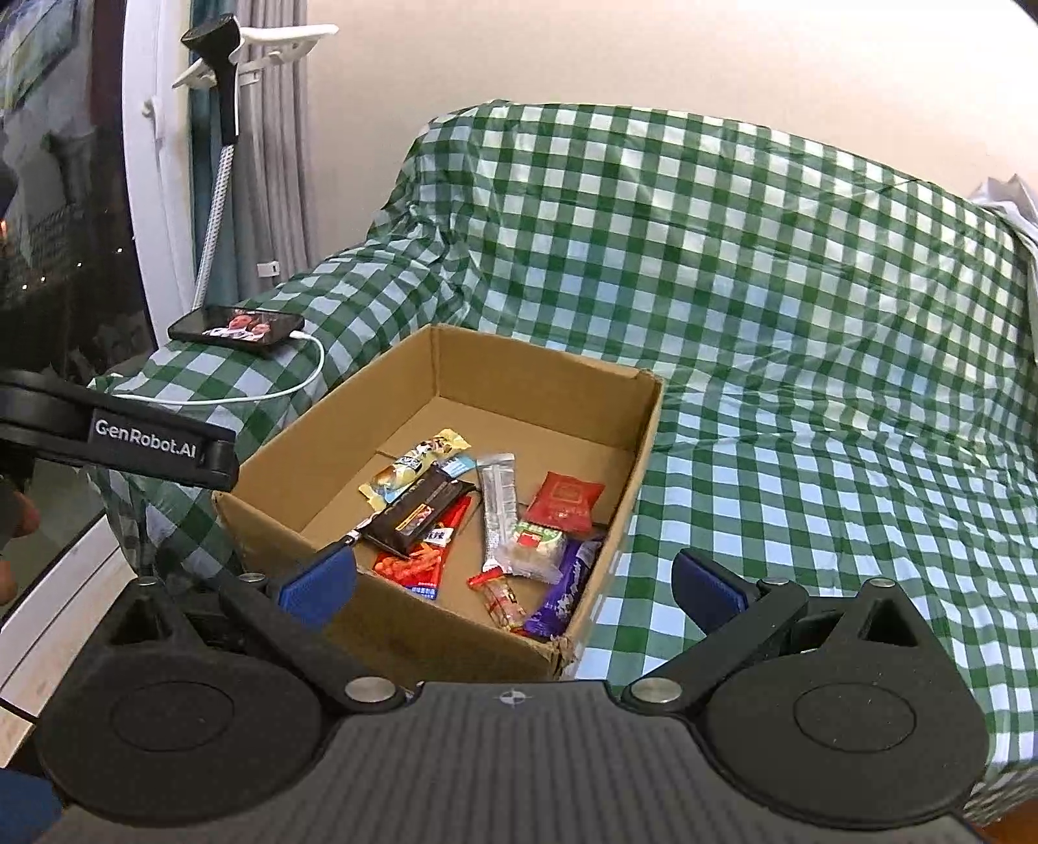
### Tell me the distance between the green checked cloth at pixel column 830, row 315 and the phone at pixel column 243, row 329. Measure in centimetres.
About 84.4 centimetres

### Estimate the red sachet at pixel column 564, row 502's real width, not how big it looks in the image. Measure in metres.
About 0.050 metres

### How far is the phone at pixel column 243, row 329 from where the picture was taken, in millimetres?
About 453 millimetres

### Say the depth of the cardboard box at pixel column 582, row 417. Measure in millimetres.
About 553 millimetres

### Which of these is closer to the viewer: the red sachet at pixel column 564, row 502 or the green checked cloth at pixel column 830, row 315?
The red sachet

